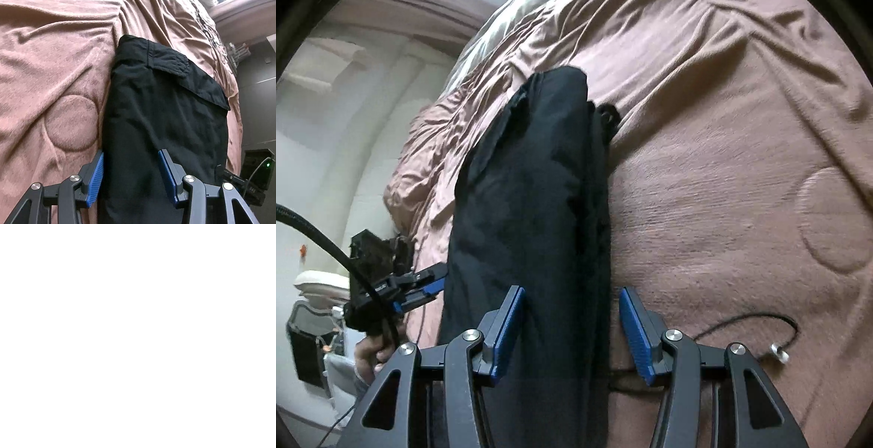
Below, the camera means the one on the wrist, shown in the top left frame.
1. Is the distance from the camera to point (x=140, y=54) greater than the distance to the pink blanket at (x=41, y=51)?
Yes
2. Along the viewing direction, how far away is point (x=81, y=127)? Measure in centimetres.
11.5 centimetres
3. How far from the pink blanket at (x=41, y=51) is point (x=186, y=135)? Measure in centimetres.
18.3 centimetres
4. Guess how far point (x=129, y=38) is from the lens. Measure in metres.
0.146 metres
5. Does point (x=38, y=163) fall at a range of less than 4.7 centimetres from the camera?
No
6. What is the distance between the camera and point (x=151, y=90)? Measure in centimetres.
13.6 centimetres
